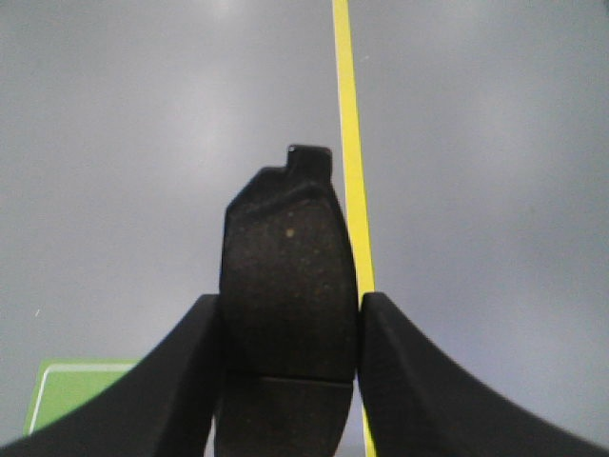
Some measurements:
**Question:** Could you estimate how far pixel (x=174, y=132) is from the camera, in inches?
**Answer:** 42.4in

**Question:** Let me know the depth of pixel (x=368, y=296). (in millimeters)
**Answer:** 119mm

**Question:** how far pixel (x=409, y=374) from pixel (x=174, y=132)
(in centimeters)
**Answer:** 105.6cm

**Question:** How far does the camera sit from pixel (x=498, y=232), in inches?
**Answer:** 42.1in

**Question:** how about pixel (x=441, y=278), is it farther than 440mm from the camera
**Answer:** yep

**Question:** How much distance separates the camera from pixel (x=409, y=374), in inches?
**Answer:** 3.2in

